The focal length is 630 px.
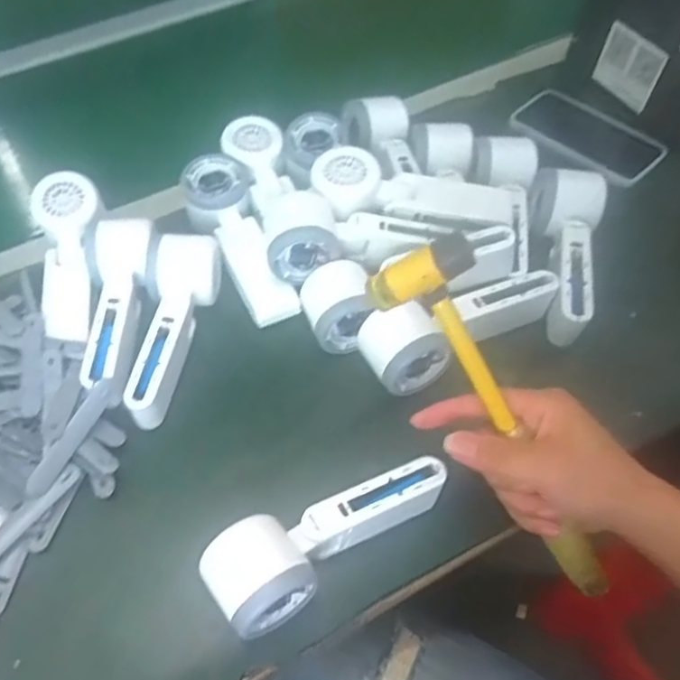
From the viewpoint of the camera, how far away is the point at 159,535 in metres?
0.422

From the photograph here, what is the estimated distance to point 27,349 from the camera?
46.9cm

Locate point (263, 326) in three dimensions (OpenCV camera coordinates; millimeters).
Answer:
(-64, -11, 521)

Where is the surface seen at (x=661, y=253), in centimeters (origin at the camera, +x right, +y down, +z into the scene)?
(28.2, -7.5, 59.2)

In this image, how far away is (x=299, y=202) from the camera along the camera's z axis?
1.729 ft

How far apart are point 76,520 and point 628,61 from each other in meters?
0.684

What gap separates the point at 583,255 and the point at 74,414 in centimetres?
41.4

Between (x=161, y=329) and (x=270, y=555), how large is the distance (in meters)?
0.199

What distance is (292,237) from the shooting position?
48.7 cm

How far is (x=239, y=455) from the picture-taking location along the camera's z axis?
18.61 inches

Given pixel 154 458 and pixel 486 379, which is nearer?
pixel 486 379

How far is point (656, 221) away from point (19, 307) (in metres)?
0.569

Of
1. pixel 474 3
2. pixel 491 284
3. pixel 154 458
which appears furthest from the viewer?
pixel 474 3

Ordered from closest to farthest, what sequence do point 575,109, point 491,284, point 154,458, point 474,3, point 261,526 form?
point 261,526, point 154,458, point 491,284, point 575,109, point 474,3

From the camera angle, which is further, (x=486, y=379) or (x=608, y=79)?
(x=608, y=79)

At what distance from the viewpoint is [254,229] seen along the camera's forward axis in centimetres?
55.5

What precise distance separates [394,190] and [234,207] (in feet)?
0.450

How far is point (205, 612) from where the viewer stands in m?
0.393

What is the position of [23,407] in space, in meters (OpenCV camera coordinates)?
(-0.230, 0.049, 0.438)

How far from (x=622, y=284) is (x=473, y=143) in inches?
7.02

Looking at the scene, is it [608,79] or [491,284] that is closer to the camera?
[491,284]

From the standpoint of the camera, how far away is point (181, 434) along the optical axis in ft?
1.544

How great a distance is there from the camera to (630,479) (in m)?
0.389
